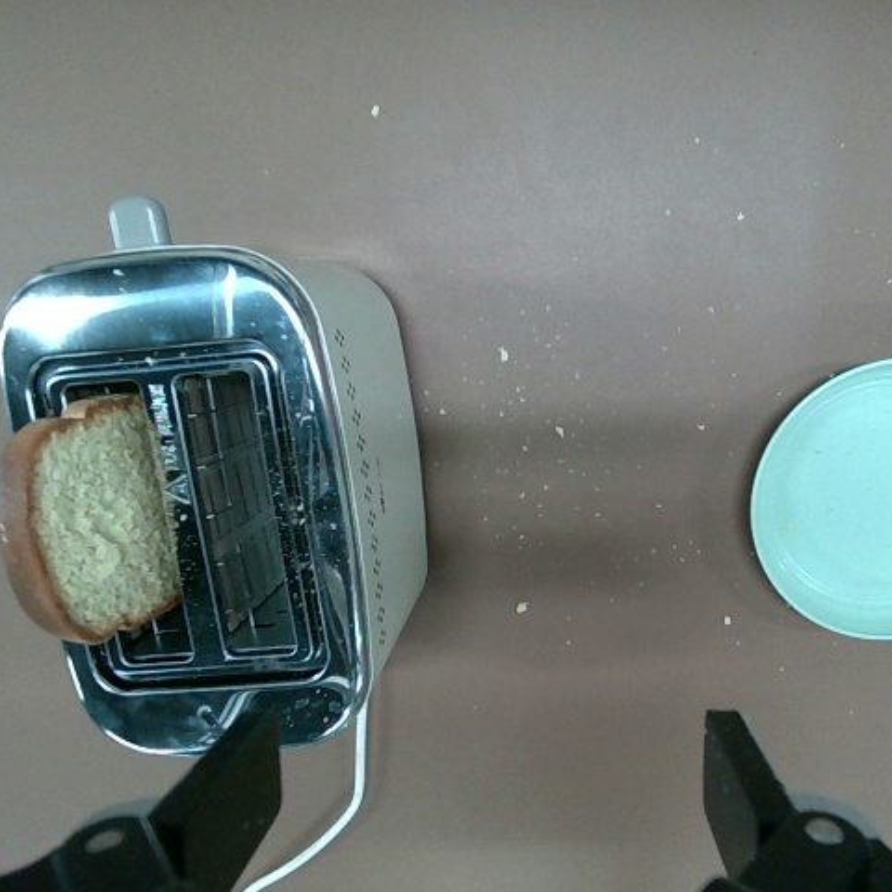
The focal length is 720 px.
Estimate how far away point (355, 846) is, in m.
0.580
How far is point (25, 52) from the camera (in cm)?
46.4
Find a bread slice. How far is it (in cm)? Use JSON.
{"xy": [90, 549], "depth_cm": 31.0}
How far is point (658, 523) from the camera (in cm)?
51.7
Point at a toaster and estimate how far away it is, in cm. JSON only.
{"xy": [262, 361], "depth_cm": 31.8}
